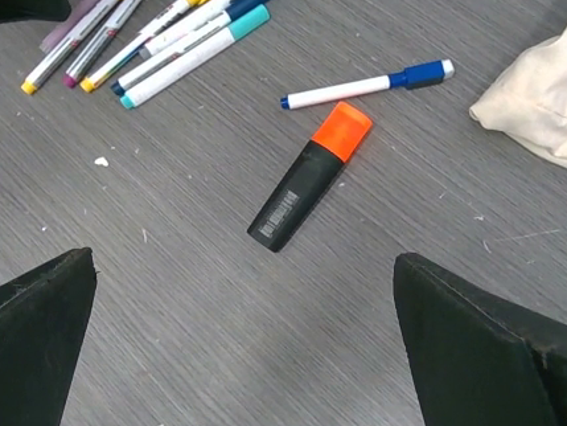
[INFO] the blue-capped marker located at [422, 76] depth (from camera): 33.8 cm
[INFO] the spot at pixel [241, 42] or the spot at pixel [56, 316] in front: the spot at pixel [56, 316]
[INFO] distance from camera to the orange cap located at [341, 128]: 33.4 cm
[INFO] the spot at pixel [331, 12] → the blue-capped marker located at [422, 76] length: 8.3 cm
[INFO] the spot at pixel [196, 293] range from camera: 34.0 cm
[INFO] the spot at pixel [309, 163] camera distance: 33.2 cm
